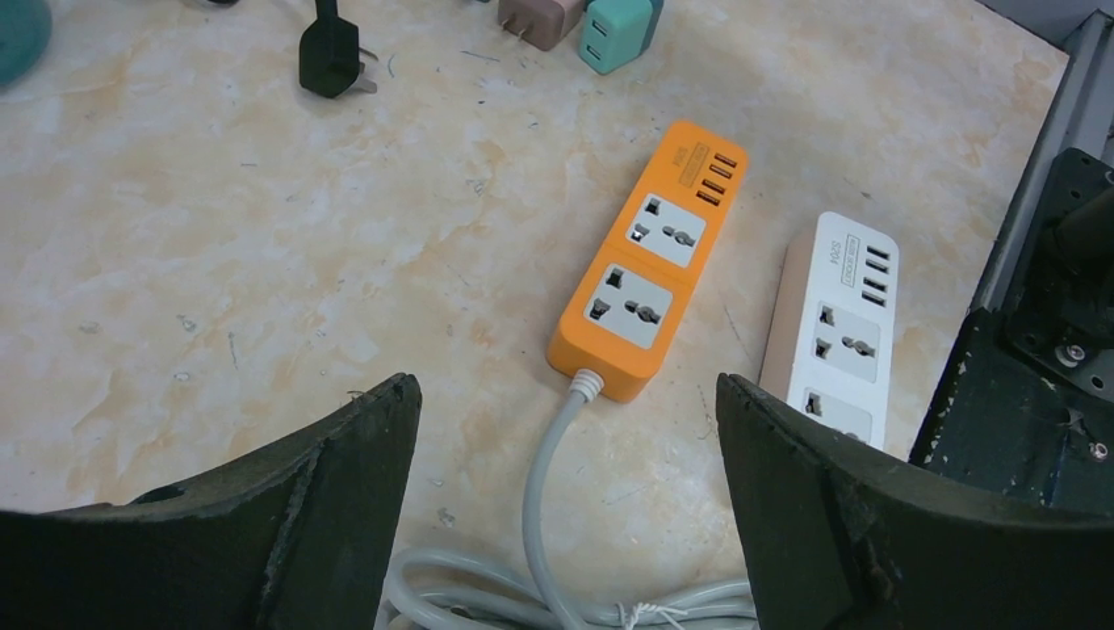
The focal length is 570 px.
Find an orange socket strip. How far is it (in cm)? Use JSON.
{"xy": [616, 327], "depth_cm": 25.2}
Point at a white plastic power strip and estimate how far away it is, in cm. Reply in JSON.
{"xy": [829, 347], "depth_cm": 27.0}
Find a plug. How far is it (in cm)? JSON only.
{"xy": [330, 66], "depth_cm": 29.1}
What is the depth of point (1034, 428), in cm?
30.4
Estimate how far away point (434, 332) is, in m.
0.271
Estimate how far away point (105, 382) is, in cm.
23.5
